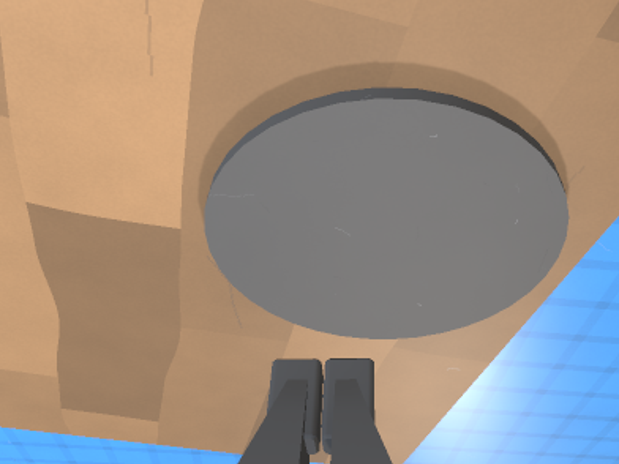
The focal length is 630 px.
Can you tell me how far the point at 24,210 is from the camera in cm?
17.2

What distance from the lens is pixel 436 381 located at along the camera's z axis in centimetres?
22.9

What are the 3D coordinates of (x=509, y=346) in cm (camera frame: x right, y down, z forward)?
(7.0, 4.0, 21.3)

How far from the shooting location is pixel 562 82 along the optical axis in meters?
0.129

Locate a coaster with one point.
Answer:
(386, 213)

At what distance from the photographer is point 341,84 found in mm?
134

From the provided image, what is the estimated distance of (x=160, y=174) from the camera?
15.8 centimetres

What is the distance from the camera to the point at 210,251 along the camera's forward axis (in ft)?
0.569

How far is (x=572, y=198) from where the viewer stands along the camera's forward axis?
154 millimetres

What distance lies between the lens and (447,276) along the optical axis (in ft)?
0.575
